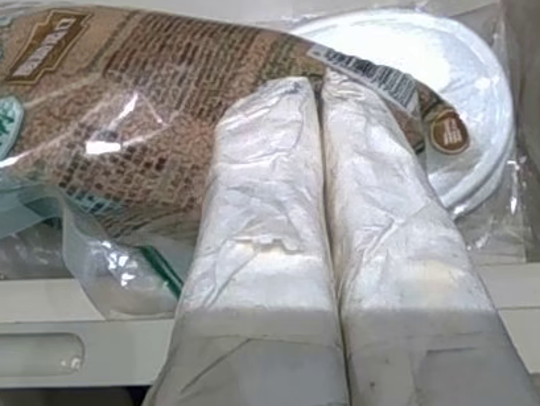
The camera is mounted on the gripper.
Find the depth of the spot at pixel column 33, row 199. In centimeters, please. 32.2 centimeters
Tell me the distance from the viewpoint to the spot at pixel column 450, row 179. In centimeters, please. 41.0 centimeters
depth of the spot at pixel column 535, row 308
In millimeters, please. 307 millimeters
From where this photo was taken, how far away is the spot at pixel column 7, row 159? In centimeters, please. 32.5 centimeters
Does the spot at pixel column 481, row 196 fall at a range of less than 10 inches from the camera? no
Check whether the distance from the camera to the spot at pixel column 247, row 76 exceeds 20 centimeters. yes
